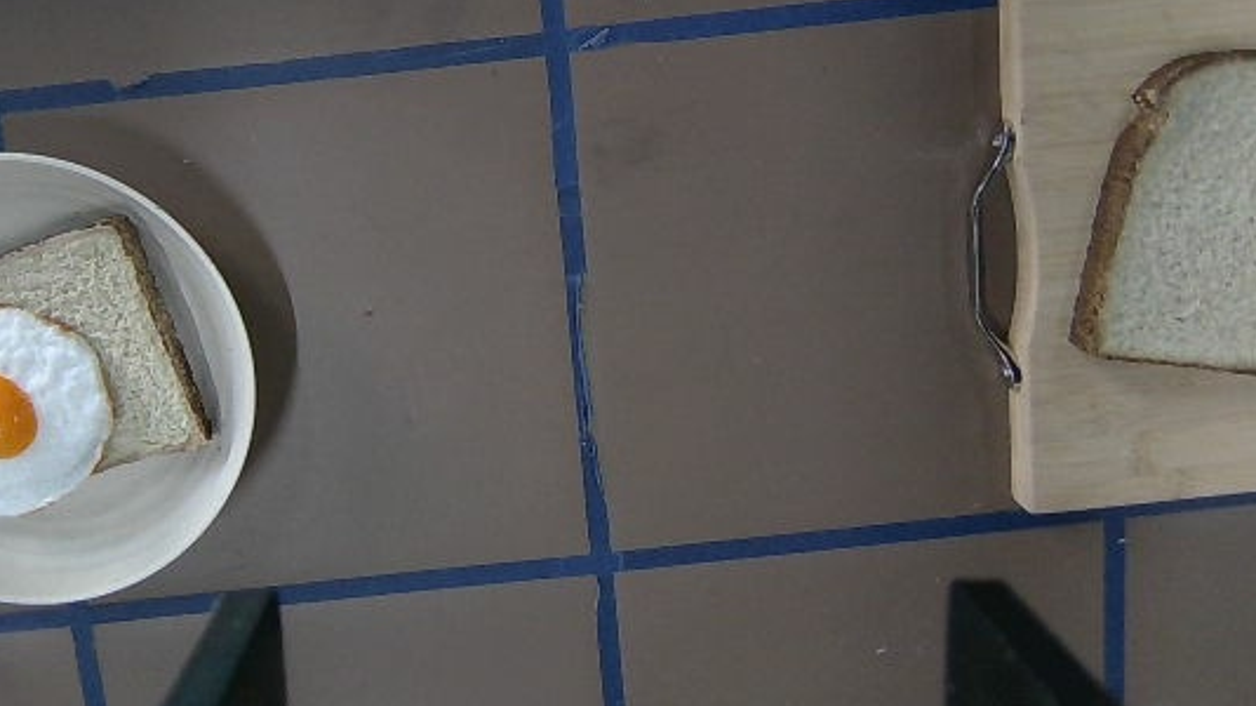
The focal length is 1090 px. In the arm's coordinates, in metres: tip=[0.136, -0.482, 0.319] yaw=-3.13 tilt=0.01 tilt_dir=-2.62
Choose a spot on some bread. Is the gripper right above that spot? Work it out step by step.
Bread: at (1177, 274)
Spot straight below the gripper: (551, 269)
Offset right in the image ≈ 0.261 m
Offset up in the image ≈ -0.004 m
Image right, in the arm's axes = (cos(yaw), sin(yaw)) = (cos(-3.13), sin(-3.13)) = (-1.000, -0.012)
Image up, in the arm's axes = (-sin(yaw), cos(yaw)) = (0.012, -1.000)
Move = offset right * image right + offset up * image up = 0.261 * (-1.000, -0.012) + (-0.004) * (0.012, -1.000) = (-0.261, 0.001) m
Goal = tip + move = (0.136, -0.482) + (-0.261, 0.001) = (-0.125, -0.481) m
Length of the move = sqrt((-0.261)^2 + 0.001^2) = 0.261 m
Lined up (within 0.02 m)? 0.261 >= 0.02, so no
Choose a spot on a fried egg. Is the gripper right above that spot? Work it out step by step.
Fried egg: at (8, 415)
Spot straight below the gripper: (551, 269)
Offset right in the image ≈ -0.230 m
Offset up in the image ≈ -0.053 m
Image right, in the arm's axes = (cos(yaw), sin(yaw)) = (cos(-3.13), sin(-3.13)) = (-1.000, -0.012)
Image up, in the arm's axes = (-sin(yaw), cos(yaw)) = (0.012, -1.000)
Move = offset right * image right + offset up * image up = -0.230 * (-1.000, -0.012) + (-0.053) * (0.012, -1.000) = (0.229, 0.056) m
Goal = tip + move = (0.136, -0.482) + (0.229, 0.056) = (0.365, -0.426) m
Length of the move = sqrt(0.229^2 + 0.056^2) = 0.236 m
Lined up (within 0.02 m)? 0.236 >= 0.02, so no
